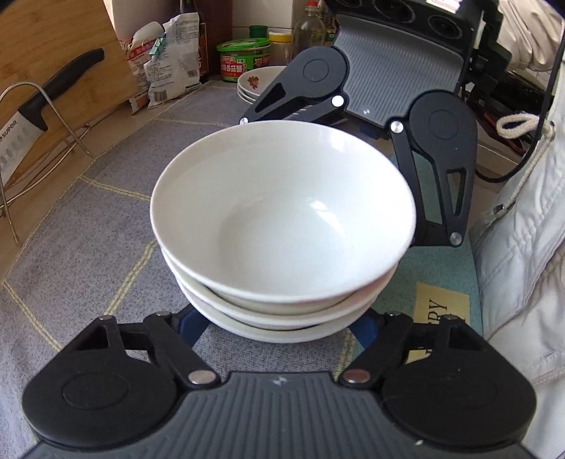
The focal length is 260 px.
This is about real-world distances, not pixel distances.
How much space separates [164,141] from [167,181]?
0.222 meters

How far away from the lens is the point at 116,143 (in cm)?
28.2

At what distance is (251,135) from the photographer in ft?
0.430

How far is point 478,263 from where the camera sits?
0.187m

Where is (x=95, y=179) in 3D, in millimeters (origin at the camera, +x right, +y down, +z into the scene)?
(-205, -65, 236)

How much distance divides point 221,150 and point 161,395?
11.2 centimetres

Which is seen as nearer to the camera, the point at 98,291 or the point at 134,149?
the point at 98,291

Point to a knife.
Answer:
(63,79)

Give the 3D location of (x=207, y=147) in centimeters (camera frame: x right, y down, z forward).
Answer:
(-3.5, -4.4, 12.1)

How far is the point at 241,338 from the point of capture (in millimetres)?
144

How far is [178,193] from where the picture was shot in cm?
10.8

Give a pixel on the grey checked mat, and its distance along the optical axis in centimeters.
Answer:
(88, 230), 18.9 centimeters

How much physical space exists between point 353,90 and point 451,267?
0.155m

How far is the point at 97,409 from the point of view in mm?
40

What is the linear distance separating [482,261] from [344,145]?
6.80 inches

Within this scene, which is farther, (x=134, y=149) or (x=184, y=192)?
(x=134, y=149)

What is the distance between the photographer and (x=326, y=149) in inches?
5.14

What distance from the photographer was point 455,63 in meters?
0.094

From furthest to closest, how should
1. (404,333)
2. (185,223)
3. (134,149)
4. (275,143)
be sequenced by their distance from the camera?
(134,149)
(275,143)
(185,223)
(404,333)
